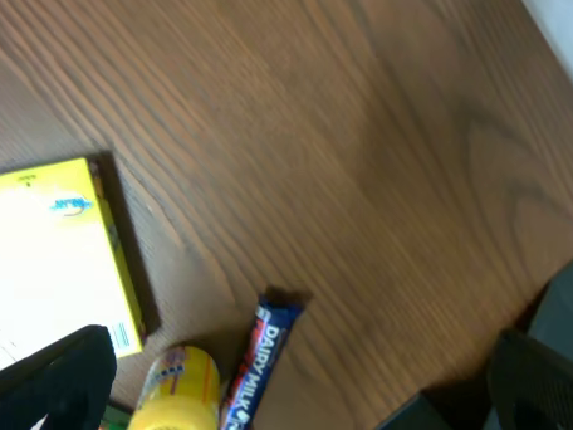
Question: Along the gripper's pointing direction, how far is the fingertip plane from the blue wrapper in centimeters? No need to be exact. Reply in plain English.
Answer: The axial distance from the jaws to the blue wrapper is 18 centimeters.

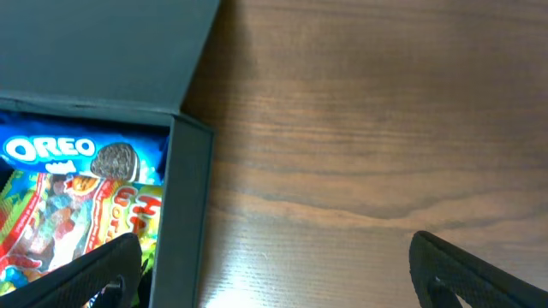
Question: Along the gripper's pointing direction, how far is the fingertip plane from the blue Oreo packet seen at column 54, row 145 in centimeters? No need to be exact. Reply in plain English.
Answer: The axial distance from the jaws to the blue Oreo packet is 13 centimeters.

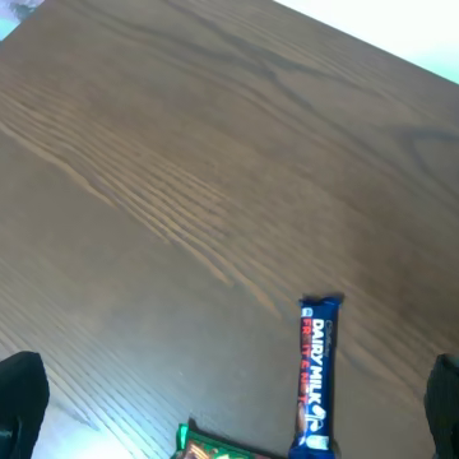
Question: Along the gripper's pointing direction, how far is the fingertip plane from the blue wrapper in centimeters? No need to be exact. Reply in plain English.
Answer: The axial distance from the jaws to the blue wrapper is 25 centimeters.

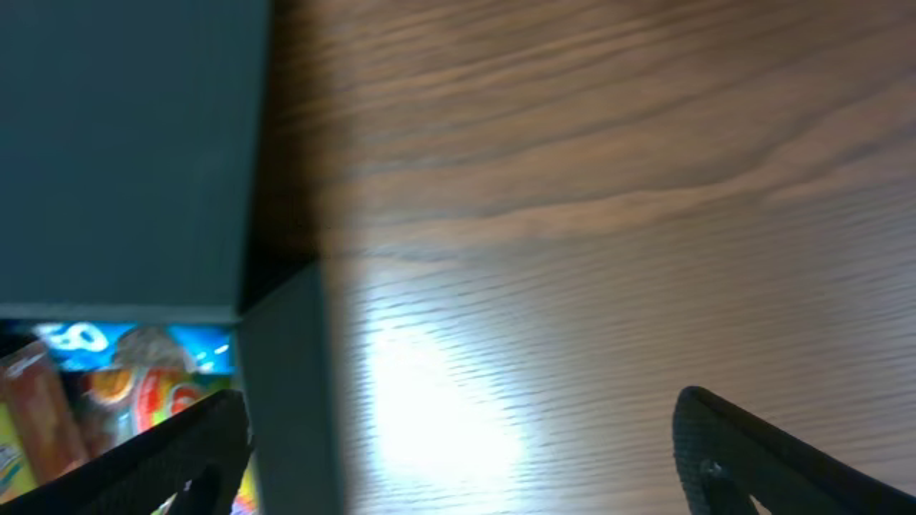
Question: Along the gripper's pointing direction, how far is the fingertip plane from the blue Oreo pack in centimeters? No need to be exact. Reply in plain English.
Answer: The axial distance from the jaws to the blue Oreo pack is 9 centimeters.

